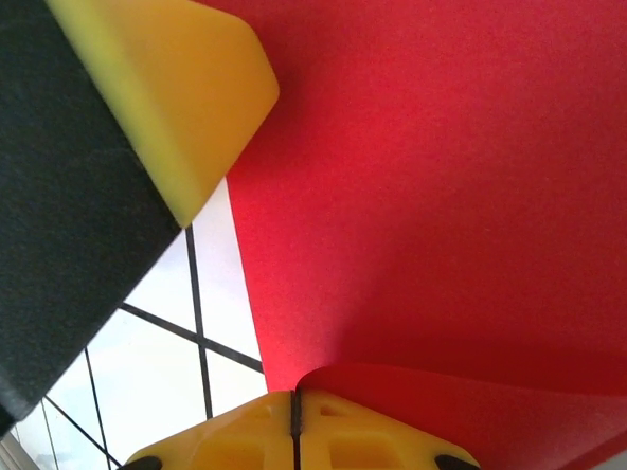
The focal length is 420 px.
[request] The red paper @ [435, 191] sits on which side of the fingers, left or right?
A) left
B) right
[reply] B
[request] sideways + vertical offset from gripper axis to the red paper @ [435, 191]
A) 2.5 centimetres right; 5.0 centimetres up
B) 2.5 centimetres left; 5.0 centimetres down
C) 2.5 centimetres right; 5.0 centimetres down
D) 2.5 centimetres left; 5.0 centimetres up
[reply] A
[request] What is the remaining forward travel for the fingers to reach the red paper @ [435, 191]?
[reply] 0.5 centimetres
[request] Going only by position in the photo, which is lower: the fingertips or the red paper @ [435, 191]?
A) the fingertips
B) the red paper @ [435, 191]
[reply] A
